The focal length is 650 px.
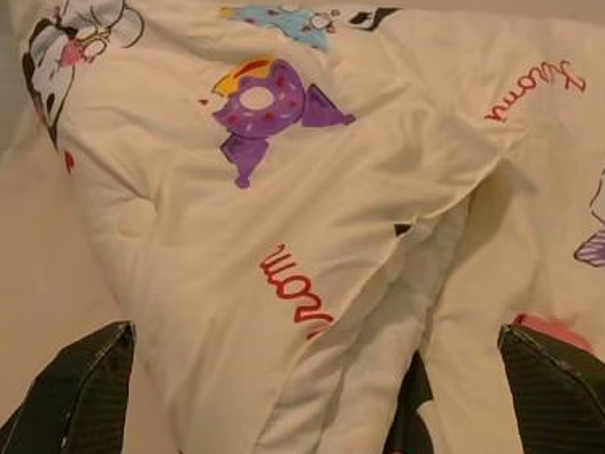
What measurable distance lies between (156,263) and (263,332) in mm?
120

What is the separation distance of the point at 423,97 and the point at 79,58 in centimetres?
31.6

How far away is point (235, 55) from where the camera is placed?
0.597 m

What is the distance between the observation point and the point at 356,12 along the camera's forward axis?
0.754 m

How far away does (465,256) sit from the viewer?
555 millimetres

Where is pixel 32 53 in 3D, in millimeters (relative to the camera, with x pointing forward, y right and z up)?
(667, -275, 176)

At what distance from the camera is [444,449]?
1.412 feet

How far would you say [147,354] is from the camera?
48.5cm

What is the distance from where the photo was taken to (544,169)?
2.058 ft

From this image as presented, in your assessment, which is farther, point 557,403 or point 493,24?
point 493,24

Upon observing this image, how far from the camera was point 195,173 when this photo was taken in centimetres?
53.8

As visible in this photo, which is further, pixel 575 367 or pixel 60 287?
pixel 60 287

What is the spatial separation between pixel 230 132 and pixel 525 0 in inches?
20.04

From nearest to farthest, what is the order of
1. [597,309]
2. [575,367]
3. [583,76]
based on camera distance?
[575,367] < [597,309] < [583,76]

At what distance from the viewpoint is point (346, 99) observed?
0.581 m

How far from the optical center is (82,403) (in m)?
0.083

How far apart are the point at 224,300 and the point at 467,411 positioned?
18.5 cm

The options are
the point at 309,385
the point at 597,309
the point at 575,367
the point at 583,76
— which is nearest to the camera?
the point at 575,367

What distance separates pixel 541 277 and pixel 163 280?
0.304m

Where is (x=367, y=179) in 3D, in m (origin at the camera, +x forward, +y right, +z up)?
(0.500, 0.048, 0.035)

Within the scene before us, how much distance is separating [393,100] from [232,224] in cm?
18.3

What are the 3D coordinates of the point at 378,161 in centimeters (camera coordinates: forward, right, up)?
(51.6, 5.8, 5.0)
